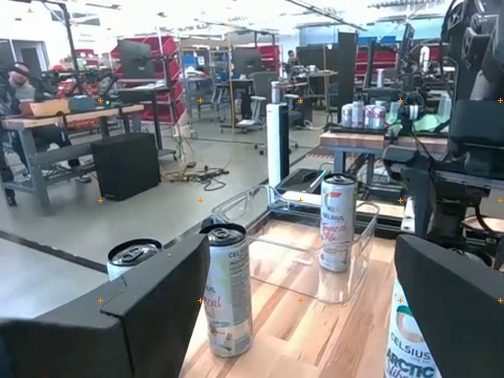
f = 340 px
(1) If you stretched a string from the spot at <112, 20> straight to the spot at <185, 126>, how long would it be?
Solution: approximately 1.62 m
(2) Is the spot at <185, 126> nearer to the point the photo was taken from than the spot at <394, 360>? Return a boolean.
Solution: false
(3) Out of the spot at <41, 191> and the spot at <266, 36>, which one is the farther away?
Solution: the spot at <266, 36>
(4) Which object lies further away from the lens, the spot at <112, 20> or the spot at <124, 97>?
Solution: the spot at <112, 20>
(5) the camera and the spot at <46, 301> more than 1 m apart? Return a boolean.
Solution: true
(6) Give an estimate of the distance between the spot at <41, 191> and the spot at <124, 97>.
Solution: approximately 1.30 m
